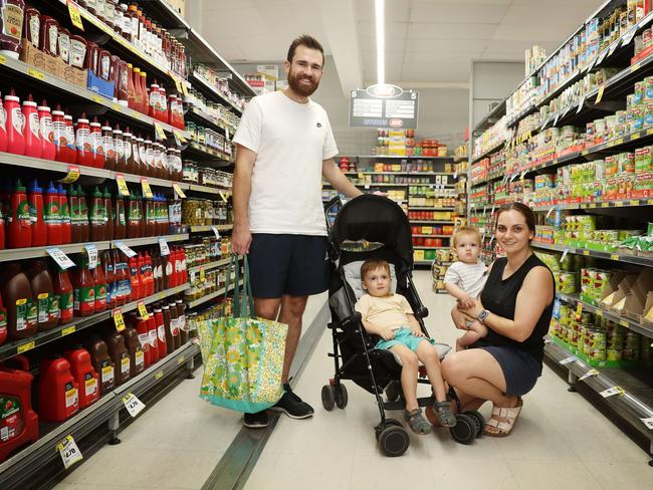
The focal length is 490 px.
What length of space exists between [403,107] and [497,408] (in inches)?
336

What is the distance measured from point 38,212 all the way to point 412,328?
1.89 meters

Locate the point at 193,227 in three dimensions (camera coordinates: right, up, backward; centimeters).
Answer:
(-101, 13, -372)

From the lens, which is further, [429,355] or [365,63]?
[365,63]

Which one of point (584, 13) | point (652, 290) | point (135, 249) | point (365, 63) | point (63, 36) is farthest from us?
point (365, 63)

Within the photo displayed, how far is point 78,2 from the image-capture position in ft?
7.70

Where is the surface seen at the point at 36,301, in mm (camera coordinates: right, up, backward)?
(-1186, -232, -2014)

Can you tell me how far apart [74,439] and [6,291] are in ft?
2.29

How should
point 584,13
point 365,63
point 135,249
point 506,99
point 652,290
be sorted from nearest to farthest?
1. point 652,290
2. point 135,249
3. point 506,99
4. point 584,13
5. point 365,63

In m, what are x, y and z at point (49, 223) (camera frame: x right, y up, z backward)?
(-1.18, 0.09, -2.10)

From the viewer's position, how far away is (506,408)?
2.53 meters

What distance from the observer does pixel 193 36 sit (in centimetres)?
366

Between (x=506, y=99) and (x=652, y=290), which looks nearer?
(x=652, y=290)

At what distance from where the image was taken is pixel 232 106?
4.88 meters

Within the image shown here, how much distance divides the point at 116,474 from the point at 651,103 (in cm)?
313

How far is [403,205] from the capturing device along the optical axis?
1169cm

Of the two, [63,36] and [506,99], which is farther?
[506,99]

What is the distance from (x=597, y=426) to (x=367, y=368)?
4.41 feet

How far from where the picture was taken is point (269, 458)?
7.48 feet

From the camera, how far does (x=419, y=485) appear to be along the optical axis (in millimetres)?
2059

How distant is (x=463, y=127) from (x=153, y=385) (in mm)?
11402

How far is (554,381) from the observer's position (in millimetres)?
3504

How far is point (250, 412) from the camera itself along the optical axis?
2385 mm
